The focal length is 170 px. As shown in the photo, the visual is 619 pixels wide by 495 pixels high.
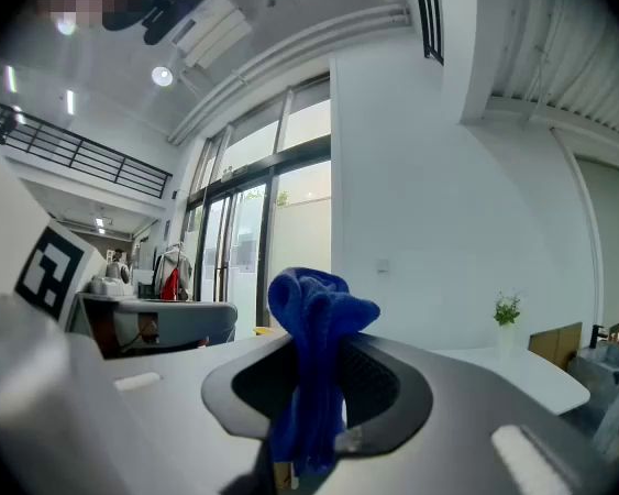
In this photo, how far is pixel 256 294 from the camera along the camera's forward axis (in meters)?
1.846

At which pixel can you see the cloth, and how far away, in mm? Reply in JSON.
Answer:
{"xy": [312, 322], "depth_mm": 94}

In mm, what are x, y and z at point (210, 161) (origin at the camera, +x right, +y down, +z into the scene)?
(-2227, -1910, 3206)

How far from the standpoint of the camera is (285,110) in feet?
7.457

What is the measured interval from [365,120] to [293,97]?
211.9cm

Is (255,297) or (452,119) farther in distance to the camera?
(255,297)

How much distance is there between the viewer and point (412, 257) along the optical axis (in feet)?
3.150

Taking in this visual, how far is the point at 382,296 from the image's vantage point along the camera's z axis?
1013 millimetres

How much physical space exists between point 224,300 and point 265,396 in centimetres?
245.3

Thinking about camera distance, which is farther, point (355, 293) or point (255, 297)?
point (255, 297)

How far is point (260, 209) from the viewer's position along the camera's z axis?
2.139 metres

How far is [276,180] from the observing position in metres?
2.088

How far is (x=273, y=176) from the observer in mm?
2055

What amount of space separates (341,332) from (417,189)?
1.253 m

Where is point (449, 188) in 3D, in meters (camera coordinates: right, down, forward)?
(0.958, -0.410, 0.894)

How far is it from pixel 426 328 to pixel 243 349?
1171 millimetres

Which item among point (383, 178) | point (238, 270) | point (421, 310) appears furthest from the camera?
point (238, 270)

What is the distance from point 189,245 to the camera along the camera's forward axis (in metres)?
2.927
